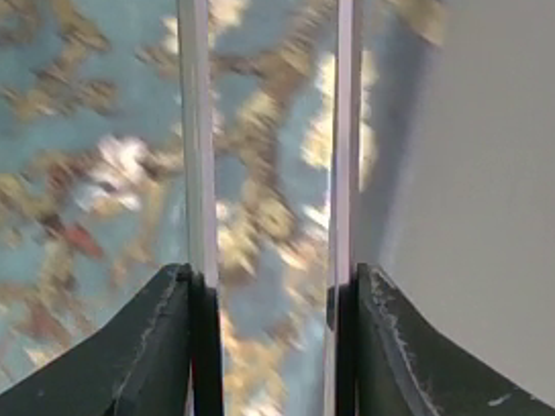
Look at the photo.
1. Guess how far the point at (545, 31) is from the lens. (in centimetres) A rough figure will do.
28
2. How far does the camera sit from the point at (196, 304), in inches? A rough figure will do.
5
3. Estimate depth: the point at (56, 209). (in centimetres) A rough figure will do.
26
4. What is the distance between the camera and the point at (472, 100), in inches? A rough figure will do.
11
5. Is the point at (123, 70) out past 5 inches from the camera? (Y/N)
Y.
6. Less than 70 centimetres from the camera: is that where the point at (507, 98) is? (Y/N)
Y.
